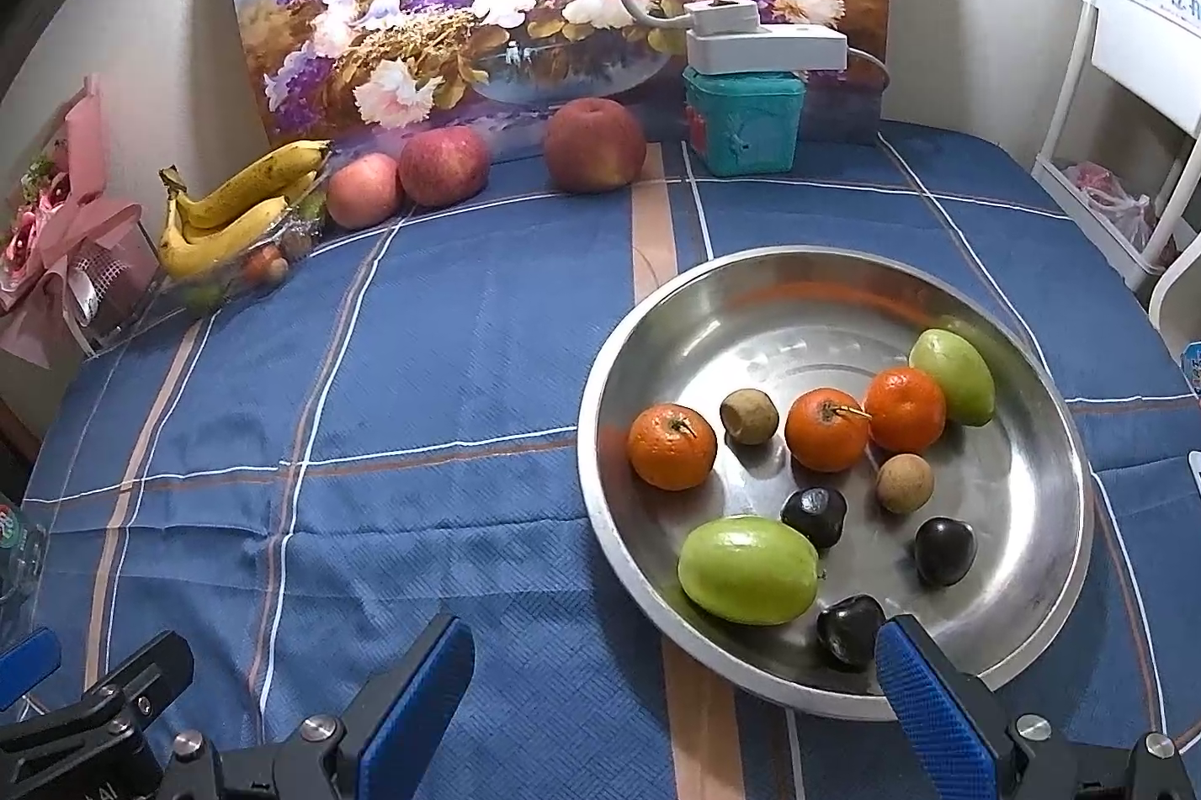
**Which item needs only a narrow doorway for the arm to carry it through, the wide shallow stainless-steel dish at (x=783, y=321) or the green fruit at (x=746, y=568)?
A) the wide shallow stainless-steel dish
B) the green fruit**
B

**Which of the small brown fruit at (x=750, y=416) or the green fruit at (x=746, y=568) has the larger y coordinate if y increases upward in the image?
A) the green fruit
B) the small brown fruit**
B

**Which way does the wide shallow stainless-steel dish at (x=783, y=321) travel if it's shoved inward, toward the photo's middle, left or right?
A) left
B) right**
A

